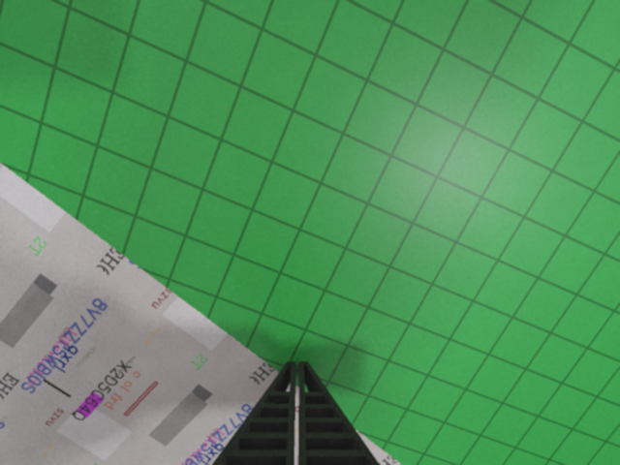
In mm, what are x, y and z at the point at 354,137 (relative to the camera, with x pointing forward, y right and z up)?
(121, 14, 30)

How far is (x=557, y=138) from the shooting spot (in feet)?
0.405

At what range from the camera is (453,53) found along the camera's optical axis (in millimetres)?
115

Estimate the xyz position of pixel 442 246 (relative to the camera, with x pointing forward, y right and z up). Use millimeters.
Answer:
(133, 45, -5)

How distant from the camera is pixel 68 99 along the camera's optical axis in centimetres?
11.5

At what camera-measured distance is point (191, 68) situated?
0.373 feet

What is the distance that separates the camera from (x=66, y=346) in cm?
13.8

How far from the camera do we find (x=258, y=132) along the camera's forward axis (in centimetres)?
12.0

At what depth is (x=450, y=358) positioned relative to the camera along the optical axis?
14.6cm

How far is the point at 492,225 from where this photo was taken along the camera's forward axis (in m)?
0.131

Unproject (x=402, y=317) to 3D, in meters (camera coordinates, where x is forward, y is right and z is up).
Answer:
(0.140, 0.033, -0.030)

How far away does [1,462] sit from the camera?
0.152 metres
